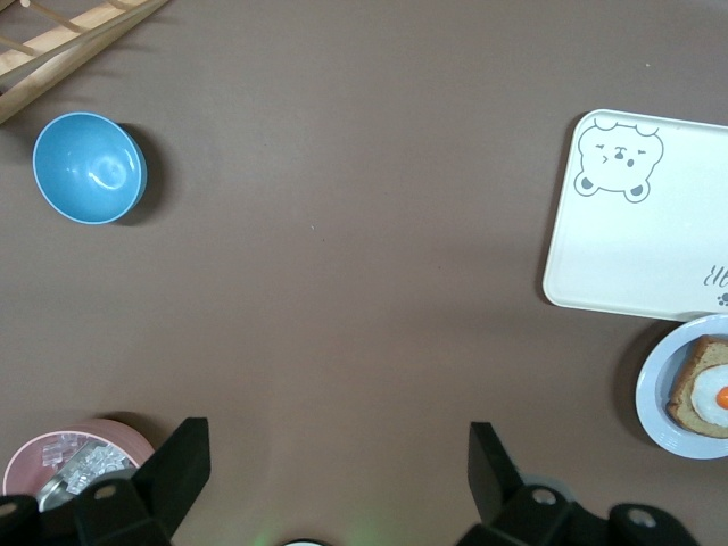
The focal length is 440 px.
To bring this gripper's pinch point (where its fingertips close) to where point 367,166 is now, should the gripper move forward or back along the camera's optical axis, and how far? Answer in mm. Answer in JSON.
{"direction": "forward", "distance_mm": 425}

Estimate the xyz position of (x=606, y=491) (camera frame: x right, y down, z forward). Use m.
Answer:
(0.374, 0.335, 0.683)

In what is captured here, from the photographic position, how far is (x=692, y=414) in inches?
24.22

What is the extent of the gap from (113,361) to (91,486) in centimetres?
62.1

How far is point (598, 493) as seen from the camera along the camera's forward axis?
683 millimetres

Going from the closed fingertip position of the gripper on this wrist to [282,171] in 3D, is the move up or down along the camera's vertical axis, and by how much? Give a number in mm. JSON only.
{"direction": "up", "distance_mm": 205}

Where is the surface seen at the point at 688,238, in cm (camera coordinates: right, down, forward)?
(44.5, -5.5, 60.5)

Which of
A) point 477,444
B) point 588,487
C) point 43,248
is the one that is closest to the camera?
point 477,444

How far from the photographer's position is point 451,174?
59.2 cm

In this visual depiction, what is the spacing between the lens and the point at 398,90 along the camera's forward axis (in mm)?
571

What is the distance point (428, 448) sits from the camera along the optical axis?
2.194 ft

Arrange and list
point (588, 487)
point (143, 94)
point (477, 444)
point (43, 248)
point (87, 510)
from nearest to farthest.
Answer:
point (87, 510)
point (477, 444)
point (143, 94)
point (43, 248)
point (588, 487)

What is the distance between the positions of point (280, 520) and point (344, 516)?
10.1 cm

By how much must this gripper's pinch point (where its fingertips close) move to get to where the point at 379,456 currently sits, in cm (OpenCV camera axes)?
(2.8, 21.1, 50.7)

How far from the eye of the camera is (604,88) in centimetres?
57.0

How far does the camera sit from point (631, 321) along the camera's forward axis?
630 mm

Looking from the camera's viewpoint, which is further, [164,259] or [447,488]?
[447,488]

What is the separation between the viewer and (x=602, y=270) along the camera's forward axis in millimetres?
614

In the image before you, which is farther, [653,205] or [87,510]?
[653,205]

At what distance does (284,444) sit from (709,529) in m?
0.682

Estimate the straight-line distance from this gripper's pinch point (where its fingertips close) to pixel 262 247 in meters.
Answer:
0.478

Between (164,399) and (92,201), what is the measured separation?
11.74 inches

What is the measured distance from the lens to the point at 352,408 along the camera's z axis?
2.154 ft

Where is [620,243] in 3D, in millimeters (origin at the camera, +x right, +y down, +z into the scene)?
(350, -47, 607)

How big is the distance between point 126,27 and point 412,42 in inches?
14.27

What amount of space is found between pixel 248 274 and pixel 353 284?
0.483ft

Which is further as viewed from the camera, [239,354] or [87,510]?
[239,354]
